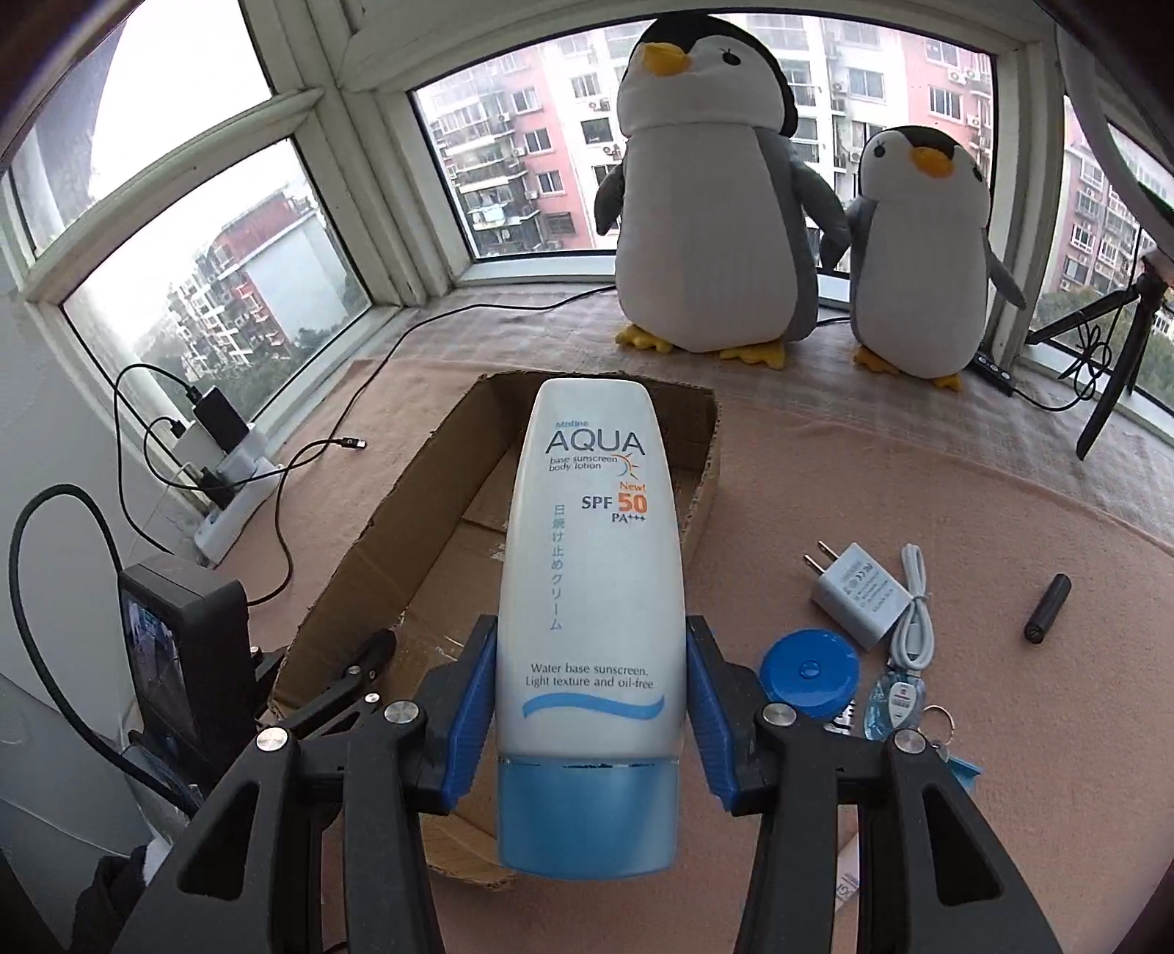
With only rightward moves allowed in the camera's view, which of the white-and-blue sunscreen tube or the blue cap at (808, 671) should be moved to close the gap between them?
Answer:
the white-and-blue sunscreen tube
A curtain drawn sideways across the camera's view hides the blue cap at (808, 671) sooner than the white-and-blue sunscreen tube. Was it drawn from the right or left?
Answer:
right
Which of the blue cap at (808, 671) or the white-and-blue sunscreen tube would a ball rolled straight from the camera at constant speed take longer to hit, if aimed at each in turn?
Answer:
the blue cap
Using a depth slice that isolates whichever of the white-and-blue sunscreen tube and the blue cap at (808, 671) is nearer, would the slice exclude the blue cap at (808, 671)?
Answer:
yes
